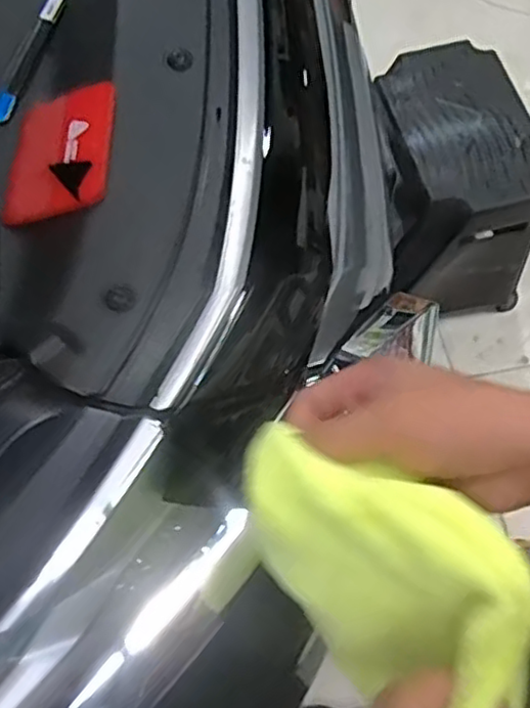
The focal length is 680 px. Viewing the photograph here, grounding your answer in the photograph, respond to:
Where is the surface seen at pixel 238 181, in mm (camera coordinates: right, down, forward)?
(-18, -115, 458)

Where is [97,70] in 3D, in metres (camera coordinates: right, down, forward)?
(-0.117, -0.197, 0.480)

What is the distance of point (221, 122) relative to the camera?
1.558 ft

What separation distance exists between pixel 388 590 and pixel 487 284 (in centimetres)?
115.3

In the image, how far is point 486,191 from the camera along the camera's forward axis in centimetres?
119.4

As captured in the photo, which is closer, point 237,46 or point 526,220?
point 237,46

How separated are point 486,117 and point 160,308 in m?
1.06

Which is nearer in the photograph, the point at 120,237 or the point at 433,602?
the point at 433,602

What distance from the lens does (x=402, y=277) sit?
1.32 metres

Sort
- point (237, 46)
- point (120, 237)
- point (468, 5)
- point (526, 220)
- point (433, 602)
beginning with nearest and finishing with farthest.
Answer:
point (433, 602) → point (120, 237) → point (237, 46) → point (526, 220) → point (468, 5)

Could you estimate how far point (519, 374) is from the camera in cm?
145.5

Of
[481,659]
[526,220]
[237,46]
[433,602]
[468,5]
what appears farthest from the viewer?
[468,5]

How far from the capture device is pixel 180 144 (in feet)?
1.50

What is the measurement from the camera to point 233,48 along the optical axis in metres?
0.51

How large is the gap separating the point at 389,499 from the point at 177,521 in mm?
164

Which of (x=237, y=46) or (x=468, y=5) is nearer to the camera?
(x=237, y=46)

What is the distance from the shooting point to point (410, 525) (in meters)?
0.28

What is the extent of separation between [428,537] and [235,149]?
0.30 m

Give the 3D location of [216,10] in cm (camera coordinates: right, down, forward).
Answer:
(-3.6, -25.5, 51.7)

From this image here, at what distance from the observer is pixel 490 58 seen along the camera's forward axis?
1317mm

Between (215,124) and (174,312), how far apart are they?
0.491ft

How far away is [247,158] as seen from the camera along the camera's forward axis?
46.6 cm

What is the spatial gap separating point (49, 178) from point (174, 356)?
0.15 m
